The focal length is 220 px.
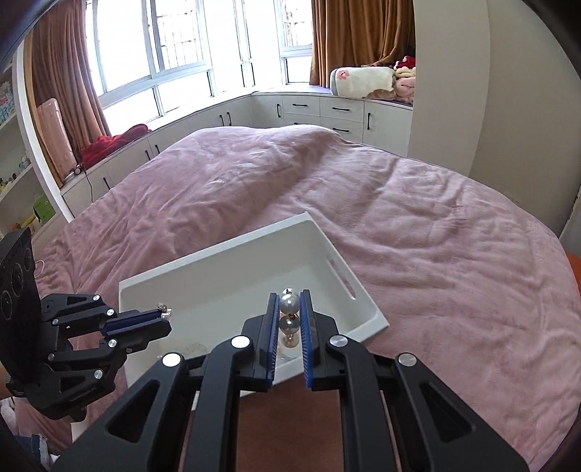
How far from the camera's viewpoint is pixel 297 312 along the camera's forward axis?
0.363 feet

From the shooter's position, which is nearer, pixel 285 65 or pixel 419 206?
pixel 419 206

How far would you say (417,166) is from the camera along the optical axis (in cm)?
60.3

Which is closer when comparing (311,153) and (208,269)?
(208,269)

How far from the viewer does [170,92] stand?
5.296ft

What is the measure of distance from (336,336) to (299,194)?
43.4 centimetres

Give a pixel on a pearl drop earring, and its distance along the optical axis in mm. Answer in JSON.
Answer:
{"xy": [289, 304], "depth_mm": 111}

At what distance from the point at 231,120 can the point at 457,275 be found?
1955 mm

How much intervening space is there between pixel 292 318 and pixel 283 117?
1.957 meters

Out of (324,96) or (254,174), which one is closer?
(254,174)

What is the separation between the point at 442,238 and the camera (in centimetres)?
38.6

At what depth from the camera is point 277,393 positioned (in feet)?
0.784

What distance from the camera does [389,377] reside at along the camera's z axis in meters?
0.064

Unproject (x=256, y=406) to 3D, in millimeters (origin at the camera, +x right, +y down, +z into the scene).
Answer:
(-44, 211, 226)

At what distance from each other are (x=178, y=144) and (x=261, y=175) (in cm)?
70.9

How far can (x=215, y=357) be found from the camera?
0.225 feet

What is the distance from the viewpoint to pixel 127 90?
48.09 inches

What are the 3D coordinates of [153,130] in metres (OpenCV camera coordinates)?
(-0.951, -0.767, 1.190)

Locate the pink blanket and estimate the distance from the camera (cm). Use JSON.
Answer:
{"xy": [399, 218], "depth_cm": 43.9}
